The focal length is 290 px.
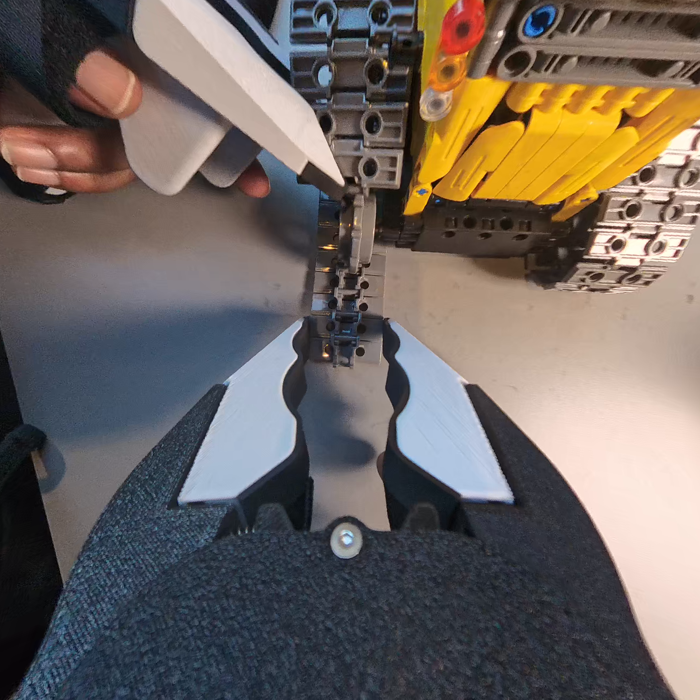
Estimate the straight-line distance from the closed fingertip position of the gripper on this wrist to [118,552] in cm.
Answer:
11.9

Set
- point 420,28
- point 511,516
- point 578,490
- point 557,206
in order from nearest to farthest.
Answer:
point 511,516, point 420,28, point 557,206, point 578,490

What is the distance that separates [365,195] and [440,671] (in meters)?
0.131

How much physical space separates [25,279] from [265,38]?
17.0 centimetres

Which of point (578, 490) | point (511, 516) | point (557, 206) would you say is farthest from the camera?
point (578, 490)

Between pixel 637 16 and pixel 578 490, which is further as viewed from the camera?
pixel 578 490

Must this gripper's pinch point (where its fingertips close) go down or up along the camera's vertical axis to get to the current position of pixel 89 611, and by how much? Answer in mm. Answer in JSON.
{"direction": "down", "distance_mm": 56}

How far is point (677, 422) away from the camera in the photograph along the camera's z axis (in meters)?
0.157

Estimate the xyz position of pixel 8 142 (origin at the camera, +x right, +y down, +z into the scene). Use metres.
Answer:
(-0.126, -0.077, 0.109)

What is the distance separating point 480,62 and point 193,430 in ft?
0.374

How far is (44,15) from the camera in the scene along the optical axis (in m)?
0.075

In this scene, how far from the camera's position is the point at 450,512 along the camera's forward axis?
0.211ft

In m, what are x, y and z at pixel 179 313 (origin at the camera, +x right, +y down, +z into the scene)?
(-0.092, -0.019, 0.158)

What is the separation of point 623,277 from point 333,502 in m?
0.172

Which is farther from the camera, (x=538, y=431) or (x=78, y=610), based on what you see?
(x=538, y=431)

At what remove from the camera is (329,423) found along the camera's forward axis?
154 mm

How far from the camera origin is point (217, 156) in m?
0.131

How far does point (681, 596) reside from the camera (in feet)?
0.491

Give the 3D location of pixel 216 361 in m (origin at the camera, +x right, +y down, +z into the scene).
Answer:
(-0.071, 0.006, 0.156)

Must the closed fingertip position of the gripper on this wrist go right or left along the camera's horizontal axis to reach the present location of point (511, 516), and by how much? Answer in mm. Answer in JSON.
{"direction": "right", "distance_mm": 33}

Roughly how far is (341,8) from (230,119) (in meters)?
0.049

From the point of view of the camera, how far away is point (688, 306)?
0.163 meters

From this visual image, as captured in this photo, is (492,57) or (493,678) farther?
(492,57)

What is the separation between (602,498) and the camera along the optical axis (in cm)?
15.4

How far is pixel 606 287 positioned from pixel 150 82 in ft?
0.654

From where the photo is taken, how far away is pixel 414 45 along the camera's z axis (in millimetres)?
89

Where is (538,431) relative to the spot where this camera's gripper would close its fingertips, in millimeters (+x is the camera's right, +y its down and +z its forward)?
(100, 58, 3)
